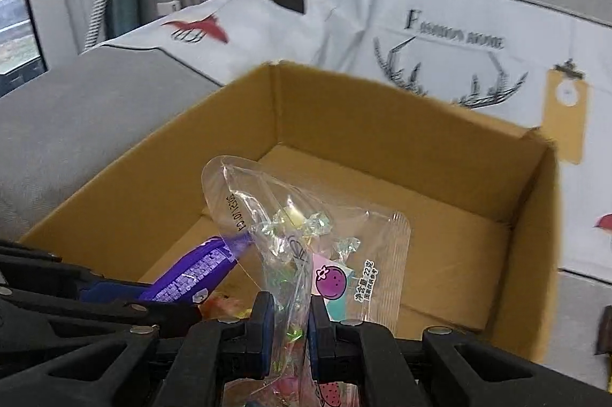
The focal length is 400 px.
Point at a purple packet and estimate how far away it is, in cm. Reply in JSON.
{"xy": [192, 279], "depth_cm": 20.8}
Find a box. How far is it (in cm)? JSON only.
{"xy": [474, 182], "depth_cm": 33.1}
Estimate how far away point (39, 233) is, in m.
0.215
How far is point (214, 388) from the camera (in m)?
0.067
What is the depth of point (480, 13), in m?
0.413
